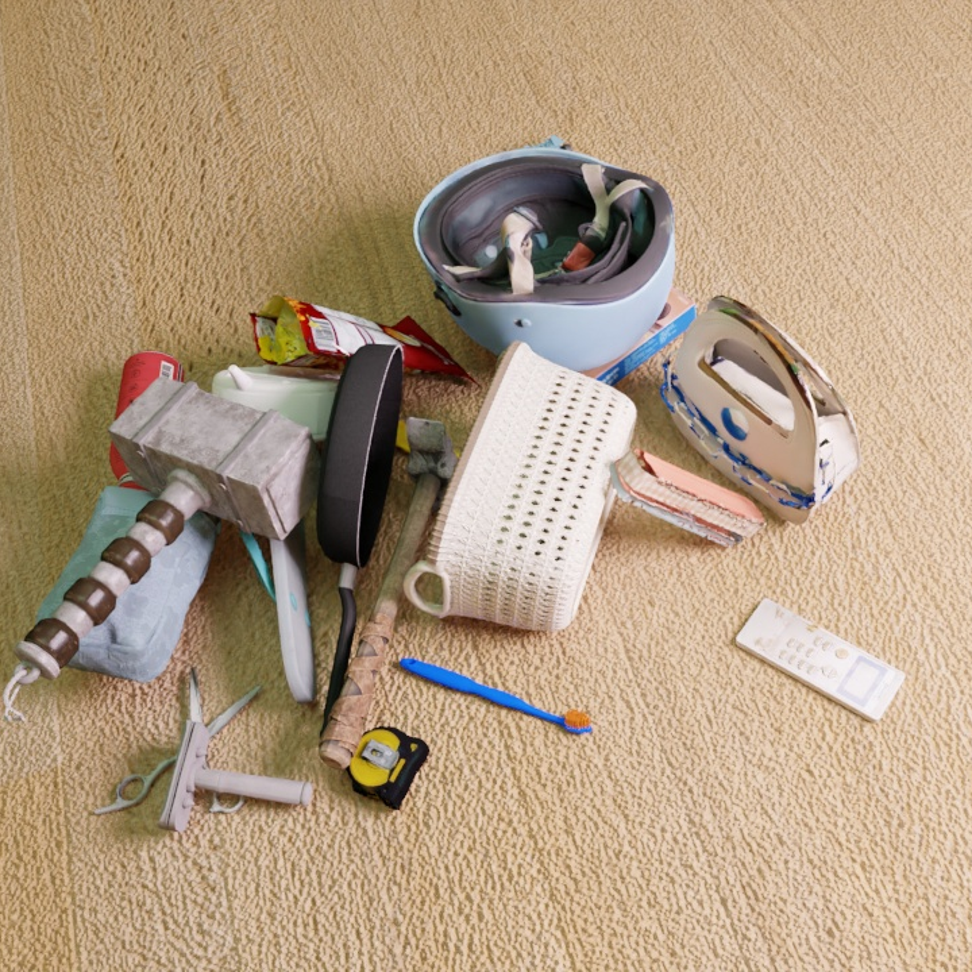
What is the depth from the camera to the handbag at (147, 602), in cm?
111.2
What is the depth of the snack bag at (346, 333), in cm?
122.4
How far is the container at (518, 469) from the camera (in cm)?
108.8
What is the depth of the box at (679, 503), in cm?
106.5
